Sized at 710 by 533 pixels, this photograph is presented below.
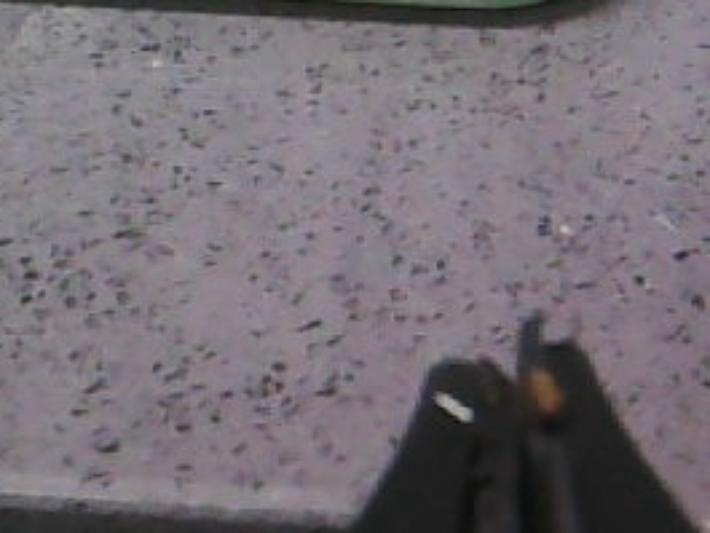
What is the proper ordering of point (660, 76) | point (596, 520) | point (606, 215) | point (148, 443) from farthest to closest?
1. point (660, 76)
2. point (606, 215)
3. point (148, 443)
4. point (596, 520)

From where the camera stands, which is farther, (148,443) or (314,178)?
(314,178)

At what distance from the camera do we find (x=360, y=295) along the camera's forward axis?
214 millimetres

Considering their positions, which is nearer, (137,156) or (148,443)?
(148,443)

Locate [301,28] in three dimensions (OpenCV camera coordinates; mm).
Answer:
(-12, -50, 277)

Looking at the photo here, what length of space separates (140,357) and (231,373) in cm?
1.5

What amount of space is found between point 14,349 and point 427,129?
8.4 centimetres

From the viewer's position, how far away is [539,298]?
0.694 ft

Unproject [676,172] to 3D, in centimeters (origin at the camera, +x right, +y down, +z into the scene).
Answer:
(5.8, -1.7, 23.4)

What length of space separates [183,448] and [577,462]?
10.6 centimetres

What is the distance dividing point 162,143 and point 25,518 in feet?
0.27

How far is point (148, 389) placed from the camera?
0.20m

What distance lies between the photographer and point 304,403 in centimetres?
19.7

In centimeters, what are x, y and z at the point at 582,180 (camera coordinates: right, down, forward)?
(4.1, -1.5, 23.3)

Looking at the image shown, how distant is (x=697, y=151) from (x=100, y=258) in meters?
0.11

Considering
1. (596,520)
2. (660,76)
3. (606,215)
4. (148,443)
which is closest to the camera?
(596,520)

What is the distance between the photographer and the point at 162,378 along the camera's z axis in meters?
0.20

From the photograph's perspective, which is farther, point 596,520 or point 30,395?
point 30,395

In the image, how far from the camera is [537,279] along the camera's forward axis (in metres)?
0.21

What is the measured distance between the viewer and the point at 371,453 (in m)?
0.19

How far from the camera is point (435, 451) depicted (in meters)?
0.10

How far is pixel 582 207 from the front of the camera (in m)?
0.23

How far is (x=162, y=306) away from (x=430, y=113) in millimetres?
67
